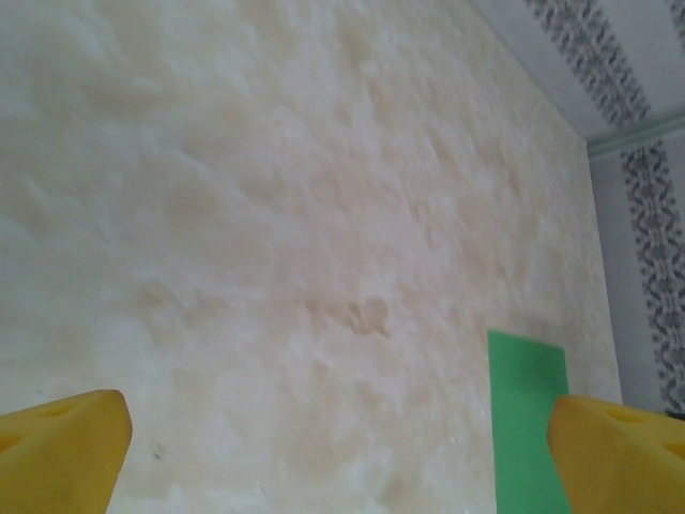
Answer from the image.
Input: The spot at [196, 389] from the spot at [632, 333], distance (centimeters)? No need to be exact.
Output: About 80 centimeters.
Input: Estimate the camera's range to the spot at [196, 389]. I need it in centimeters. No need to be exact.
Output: Its depth is about 20 centimeters.
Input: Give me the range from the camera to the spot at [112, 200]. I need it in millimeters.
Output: The depth is 188 millimeters.
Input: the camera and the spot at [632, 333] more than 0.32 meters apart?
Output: yes
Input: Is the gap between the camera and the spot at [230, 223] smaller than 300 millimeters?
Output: yes
